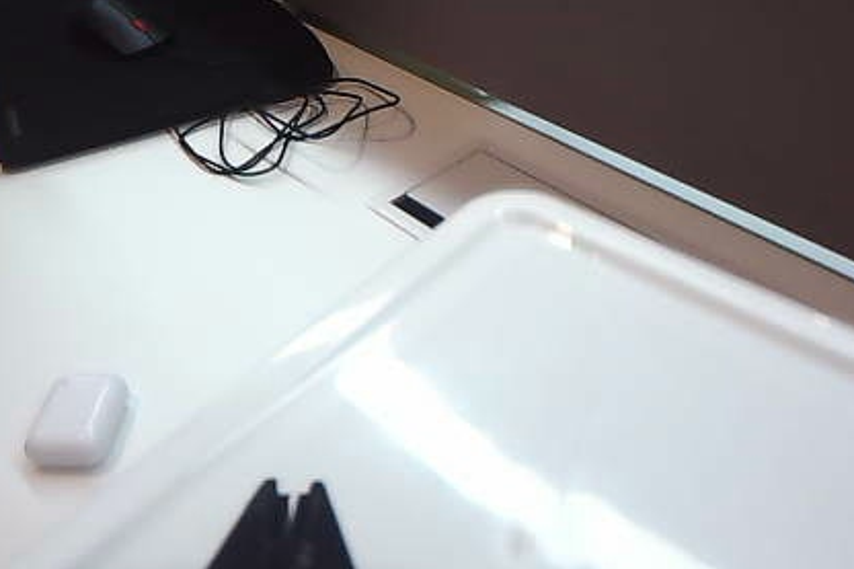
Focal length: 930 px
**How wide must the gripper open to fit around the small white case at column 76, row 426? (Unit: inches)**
1.8 in

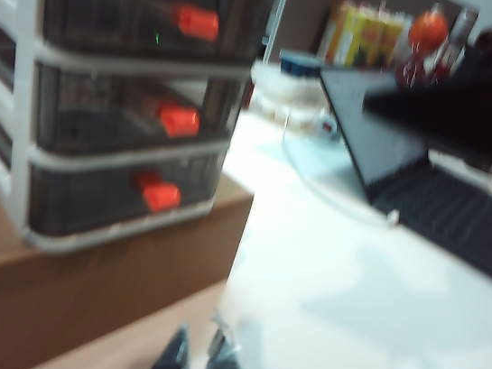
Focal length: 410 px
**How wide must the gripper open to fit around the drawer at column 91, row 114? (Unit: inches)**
1.6 in

